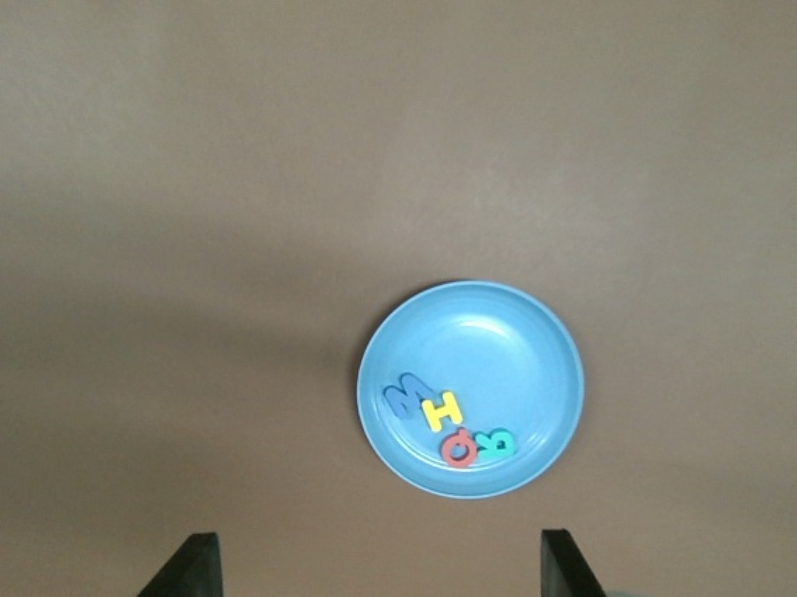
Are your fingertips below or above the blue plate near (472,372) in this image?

Below

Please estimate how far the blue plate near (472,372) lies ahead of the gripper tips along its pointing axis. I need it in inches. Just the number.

12.8

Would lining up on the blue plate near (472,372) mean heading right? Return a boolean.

True

